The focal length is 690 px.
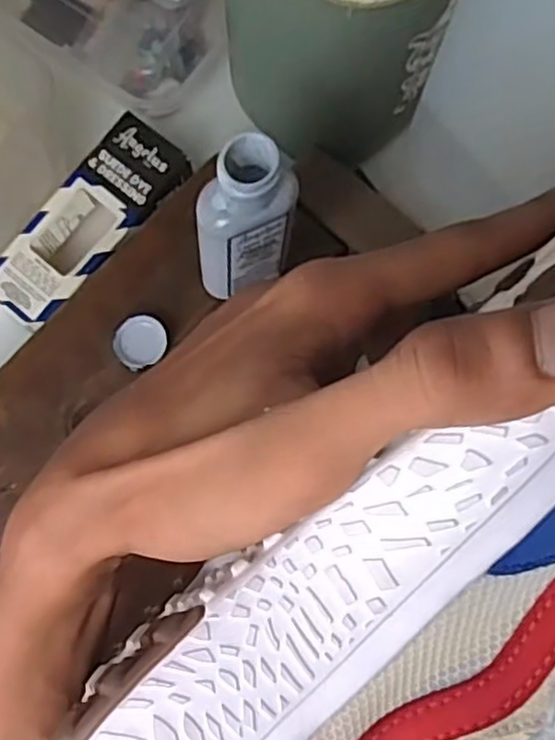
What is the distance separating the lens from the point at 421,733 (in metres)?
0.169

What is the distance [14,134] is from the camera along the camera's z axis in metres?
0.438

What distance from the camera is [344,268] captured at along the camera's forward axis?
20.9cm

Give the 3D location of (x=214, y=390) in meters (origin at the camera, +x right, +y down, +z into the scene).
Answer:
(-0.018, 0.007, 0.184)

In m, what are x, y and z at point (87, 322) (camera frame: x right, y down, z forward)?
(-0.114, -0.025, 0.409)

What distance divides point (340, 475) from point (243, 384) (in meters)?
0.041

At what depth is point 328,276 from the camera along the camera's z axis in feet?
0.675

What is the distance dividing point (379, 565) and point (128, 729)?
0.239 feet

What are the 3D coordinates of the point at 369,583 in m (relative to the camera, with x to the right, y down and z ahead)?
(0.020, 0.051, 0.160)

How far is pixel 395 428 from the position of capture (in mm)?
147

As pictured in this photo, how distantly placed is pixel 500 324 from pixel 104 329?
29.6 cm

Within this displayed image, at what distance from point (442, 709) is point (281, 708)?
0.041 metres

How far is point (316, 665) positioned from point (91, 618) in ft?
0.296

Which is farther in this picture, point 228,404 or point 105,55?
point 105,55

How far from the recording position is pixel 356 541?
162 millimetres

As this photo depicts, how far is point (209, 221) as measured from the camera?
0.350 meters

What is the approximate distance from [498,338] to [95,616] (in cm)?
15.0

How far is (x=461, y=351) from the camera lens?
0.142 meters

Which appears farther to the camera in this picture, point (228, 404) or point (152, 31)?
point (152, 31)

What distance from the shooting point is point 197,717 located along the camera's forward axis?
0.154m
